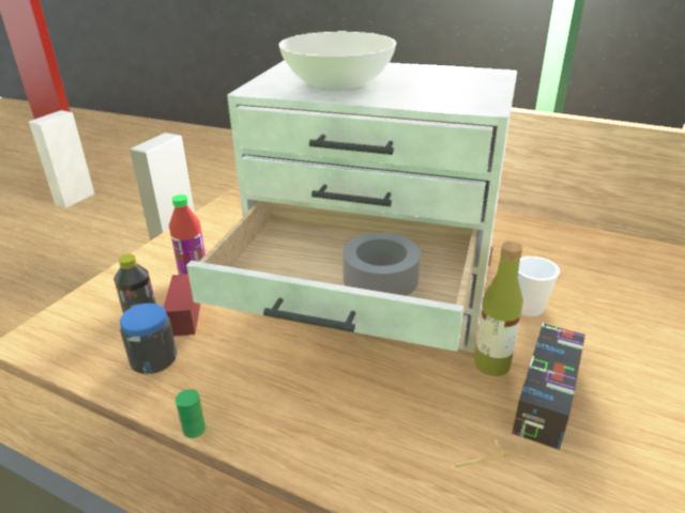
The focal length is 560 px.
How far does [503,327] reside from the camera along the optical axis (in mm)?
868

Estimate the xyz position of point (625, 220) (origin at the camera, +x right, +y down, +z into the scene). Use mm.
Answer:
(650, -82, 1291)

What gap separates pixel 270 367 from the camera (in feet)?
3.111

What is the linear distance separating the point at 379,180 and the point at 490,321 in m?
0.279

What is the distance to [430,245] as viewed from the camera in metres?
0.936

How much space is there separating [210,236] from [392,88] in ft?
2.072

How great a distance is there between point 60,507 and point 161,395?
0.973 feet

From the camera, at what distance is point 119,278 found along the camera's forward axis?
100.9cm

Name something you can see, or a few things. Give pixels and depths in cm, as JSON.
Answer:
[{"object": "bowl", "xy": [337, 66], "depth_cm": 80.6}, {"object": "box", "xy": [549, 386], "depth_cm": 80.5}, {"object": "jar", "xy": [148, 338], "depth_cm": 89.5}, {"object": "cylinder", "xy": [191, 413], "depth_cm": 79.6}]

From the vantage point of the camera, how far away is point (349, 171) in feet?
2.784

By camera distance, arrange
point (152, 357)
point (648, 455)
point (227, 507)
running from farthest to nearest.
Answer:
point (227, 507)
point (152, 357)
point (648, 455)

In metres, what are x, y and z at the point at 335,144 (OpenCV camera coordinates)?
(-0.010, -0.158, 0.794)

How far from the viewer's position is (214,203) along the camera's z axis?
4.832ft

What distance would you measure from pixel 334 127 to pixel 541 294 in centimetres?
49.4

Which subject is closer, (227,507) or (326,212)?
(326,212)

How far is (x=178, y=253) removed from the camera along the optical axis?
1.113 metres

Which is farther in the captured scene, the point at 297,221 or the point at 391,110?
the point at 297,221

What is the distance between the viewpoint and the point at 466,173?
0.808m
